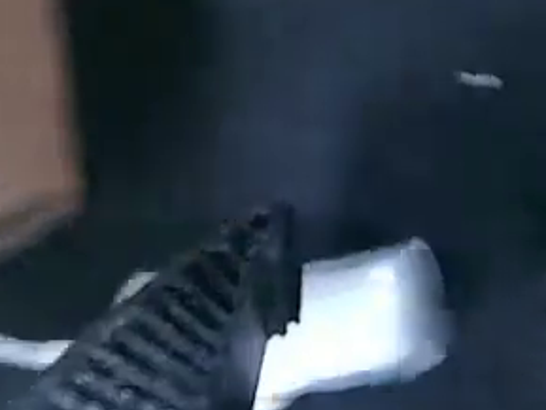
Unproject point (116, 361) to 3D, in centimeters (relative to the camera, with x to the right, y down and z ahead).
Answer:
(-1.7, 1.7, 10.1)

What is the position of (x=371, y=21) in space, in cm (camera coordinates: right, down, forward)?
(1.5, -2.9, 13.1)

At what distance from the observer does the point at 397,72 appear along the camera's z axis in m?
0.132

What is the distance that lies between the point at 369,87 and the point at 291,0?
0.019 metres

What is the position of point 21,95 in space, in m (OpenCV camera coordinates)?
(-0.043, -0.019, 0.154)

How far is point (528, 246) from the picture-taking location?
0.441ft

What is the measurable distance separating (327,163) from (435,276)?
2.6cm

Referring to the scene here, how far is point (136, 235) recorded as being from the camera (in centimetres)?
16.0

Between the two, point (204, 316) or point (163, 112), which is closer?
point (204, 316)

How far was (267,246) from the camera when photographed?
0.401 ft

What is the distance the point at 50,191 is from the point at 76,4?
0.036 meters

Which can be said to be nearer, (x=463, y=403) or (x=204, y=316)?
(x=204, y=316)

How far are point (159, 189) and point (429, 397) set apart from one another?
6.0 centimetres

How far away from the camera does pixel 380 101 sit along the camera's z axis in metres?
0.135

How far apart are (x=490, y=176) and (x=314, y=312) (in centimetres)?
3.7

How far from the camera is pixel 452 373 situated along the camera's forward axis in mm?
147

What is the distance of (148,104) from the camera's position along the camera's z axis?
0.151 metres

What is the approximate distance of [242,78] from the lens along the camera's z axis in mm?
142

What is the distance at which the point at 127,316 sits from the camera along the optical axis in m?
0.108

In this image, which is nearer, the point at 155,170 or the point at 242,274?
the point at 242,274
